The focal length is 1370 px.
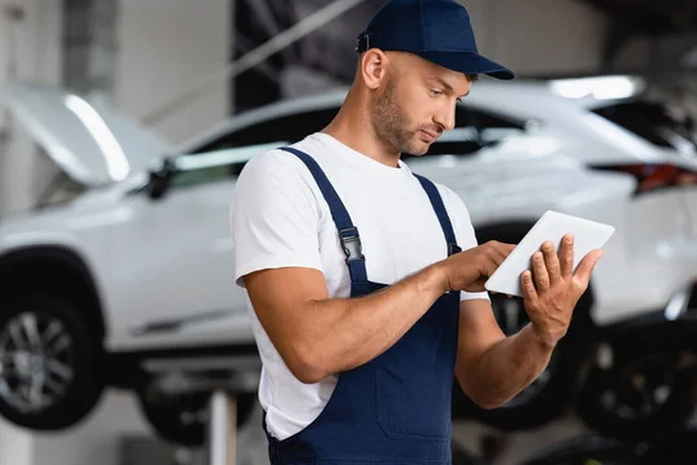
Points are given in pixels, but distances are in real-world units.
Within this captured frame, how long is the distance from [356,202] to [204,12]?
315 inches

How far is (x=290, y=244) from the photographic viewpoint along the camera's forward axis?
193 centimetres

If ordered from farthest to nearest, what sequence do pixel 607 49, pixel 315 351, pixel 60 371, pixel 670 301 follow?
pixel 607 49, pixel 60 371, pixel 670 301, pixel 315 351

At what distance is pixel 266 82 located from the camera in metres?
9.96

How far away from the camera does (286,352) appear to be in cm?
190

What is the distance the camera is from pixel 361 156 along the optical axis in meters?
2.10

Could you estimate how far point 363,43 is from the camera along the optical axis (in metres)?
2.15

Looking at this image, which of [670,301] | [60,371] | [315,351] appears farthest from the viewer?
[60,371]

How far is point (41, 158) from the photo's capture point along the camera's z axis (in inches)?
349

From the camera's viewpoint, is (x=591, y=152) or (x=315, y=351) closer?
(x=315, y=351)

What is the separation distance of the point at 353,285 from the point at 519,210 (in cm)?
331

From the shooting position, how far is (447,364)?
2.04 m

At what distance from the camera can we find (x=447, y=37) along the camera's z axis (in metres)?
2.07

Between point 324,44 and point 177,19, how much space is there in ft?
3.97

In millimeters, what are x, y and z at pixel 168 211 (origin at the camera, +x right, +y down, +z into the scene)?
(-771, -91, 5884)

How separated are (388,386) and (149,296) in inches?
159

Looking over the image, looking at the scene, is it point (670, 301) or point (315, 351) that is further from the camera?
point (670, 301)

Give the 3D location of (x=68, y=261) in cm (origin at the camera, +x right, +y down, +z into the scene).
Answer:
(-125, 13, 611)

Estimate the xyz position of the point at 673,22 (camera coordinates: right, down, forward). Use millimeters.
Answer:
(2957, -1911, 12495)

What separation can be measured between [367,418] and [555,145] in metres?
3.42

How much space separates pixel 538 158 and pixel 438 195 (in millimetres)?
3129

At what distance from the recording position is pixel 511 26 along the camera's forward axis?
1215cm

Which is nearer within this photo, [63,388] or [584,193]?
[584,193]
